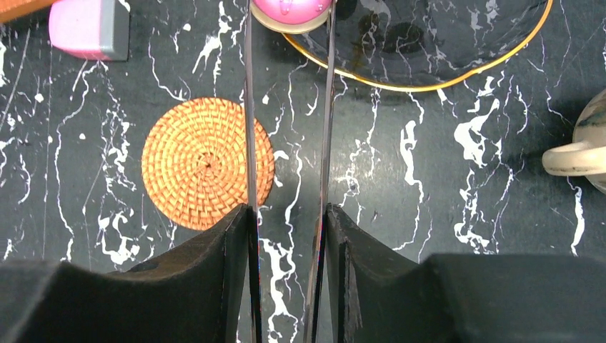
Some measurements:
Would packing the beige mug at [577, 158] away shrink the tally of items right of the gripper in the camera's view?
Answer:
yes
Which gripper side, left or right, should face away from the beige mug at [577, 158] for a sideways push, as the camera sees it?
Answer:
left
